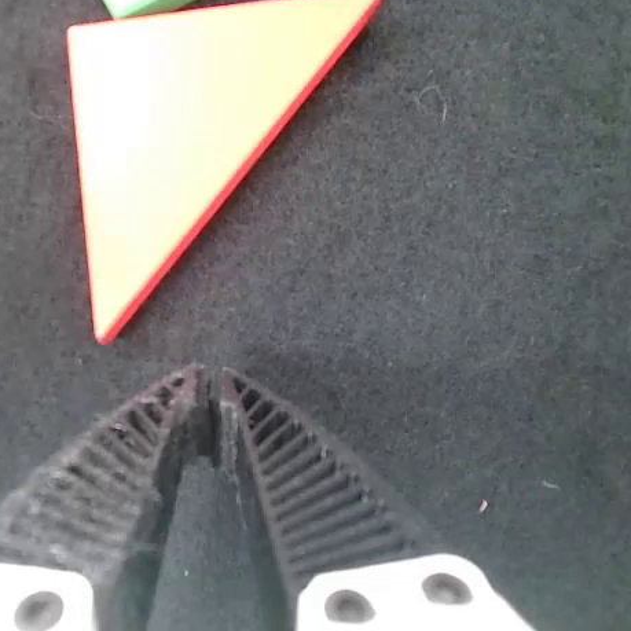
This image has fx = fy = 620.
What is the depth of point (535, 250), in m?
0.138
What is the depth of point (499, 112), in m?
0.139
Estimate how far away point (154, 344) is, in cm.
13.9
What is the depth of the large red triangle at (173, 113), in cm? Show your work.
Actual span ≈ 4.9 cm
Edge pixels: (68, 28), (247, 172)
Span in the image = √((247 - 68)² + (172 - 28)²) = 230 px
Distance = focal length × actual span / span in the image = 620 × 4.9 / 230 = 13.2 cm
